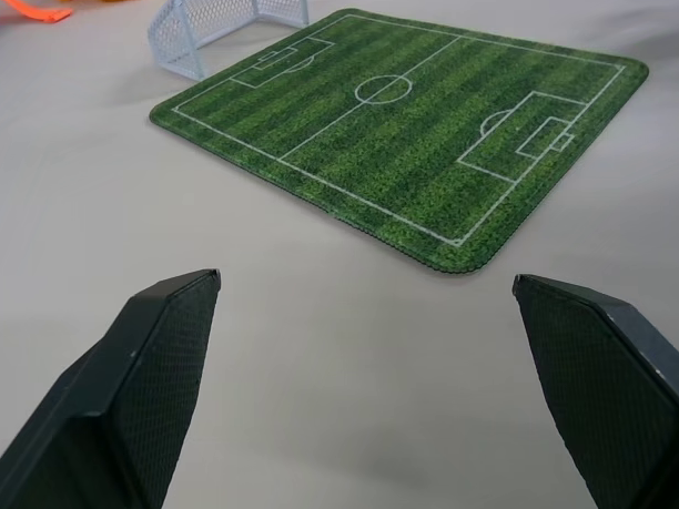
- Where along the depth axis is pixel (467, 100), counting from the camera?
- ~240 millimetres
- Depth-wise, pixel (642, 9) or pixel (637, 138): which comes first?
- pixel (637, 138)
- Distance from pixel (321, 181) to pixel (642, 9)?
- ~273 millimetres
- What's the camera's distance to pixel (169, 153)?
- ~245 millimetres
